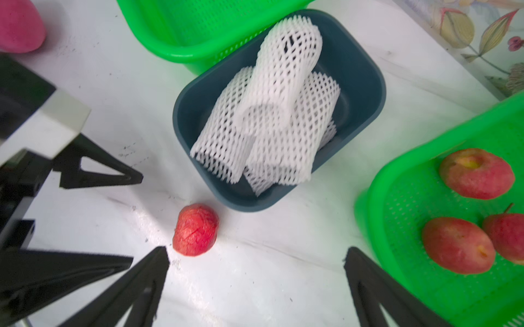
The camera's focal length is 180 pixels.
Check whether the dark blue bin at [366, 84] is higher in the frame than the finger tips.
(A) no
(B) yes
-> (B)
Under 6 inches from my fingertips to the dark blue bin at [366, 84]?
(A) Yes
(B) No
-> (B)
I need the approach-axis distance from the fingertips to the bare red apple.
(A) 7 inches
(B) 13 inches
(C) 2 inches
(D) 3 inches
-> (D)
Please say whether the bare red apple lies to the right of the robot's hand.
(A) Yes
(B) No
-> (B)
